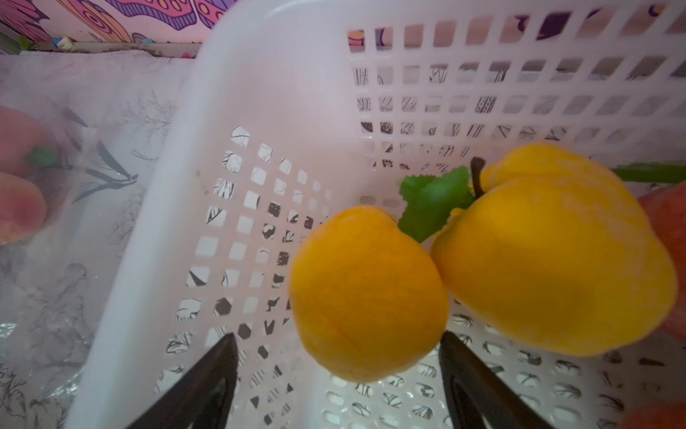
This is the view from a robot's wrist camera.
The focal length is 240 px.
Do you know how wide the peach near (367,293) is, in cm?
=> The peach near (367,293): about 5.9 centimetres.
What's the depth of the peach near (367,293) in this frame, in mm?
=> That's 85 millimetres.
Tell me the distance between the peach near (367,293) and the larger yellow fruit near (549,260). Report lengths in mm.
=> Somewhere around 57 millimetres.
